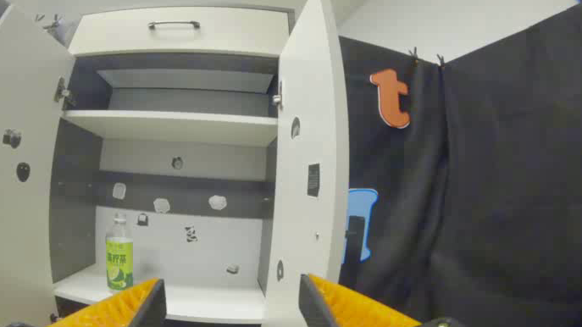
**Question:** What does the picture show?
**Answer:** An open white cabinet with a bottle on a shelf, next to black fabric with colorful shapes on it, seen above a gripper's orange fingers.

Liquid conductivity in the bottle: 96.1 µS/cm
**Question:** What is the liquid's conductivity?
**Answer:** The liquid's conductivity is 96.1 µS/cm.

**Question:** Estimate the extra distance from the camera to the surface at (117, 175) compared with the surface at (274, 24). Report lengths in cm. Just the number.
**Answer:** 11.7

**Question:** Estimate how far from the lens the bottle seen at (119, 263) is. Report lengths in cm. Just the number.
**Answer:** 45.9

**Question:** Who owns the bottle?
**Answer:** I can't tell who owns it from the photo.

